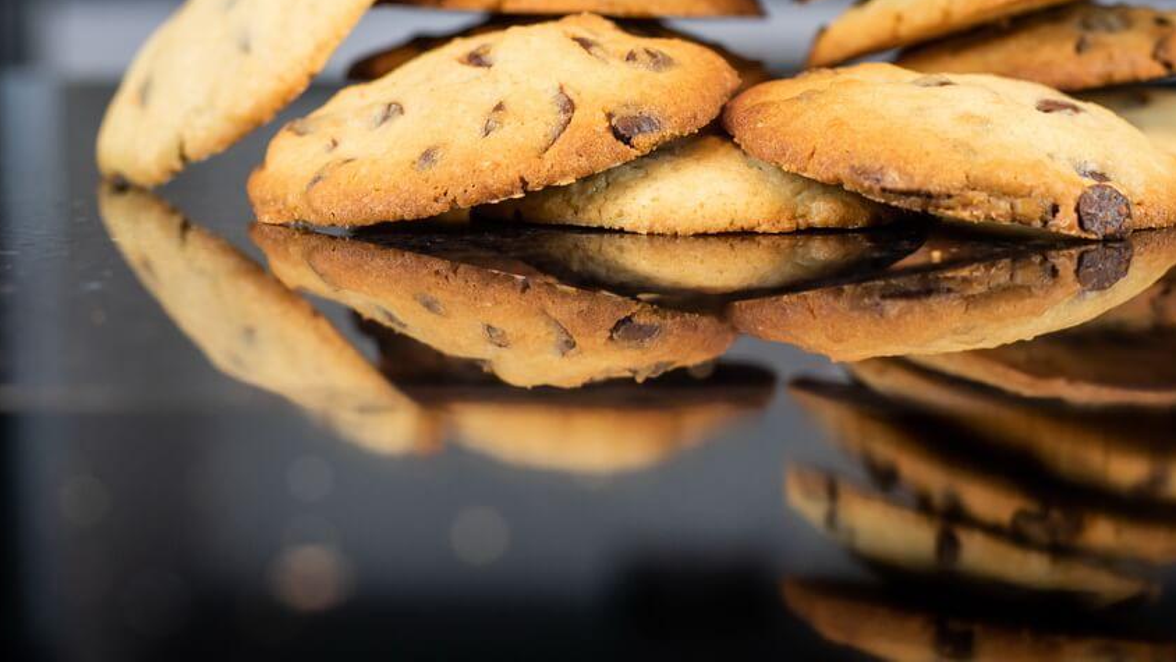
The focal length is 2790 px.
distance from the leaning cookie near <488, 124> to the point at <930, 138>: 6.3 cm
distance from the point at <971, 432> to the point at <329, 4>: 18.0 cm
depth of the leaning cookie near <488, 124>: 40.1 cm
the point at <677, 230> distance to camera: 40.6 cm
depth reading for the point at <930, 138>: 39.7 cm
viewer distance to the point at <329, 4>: 44.8 cm
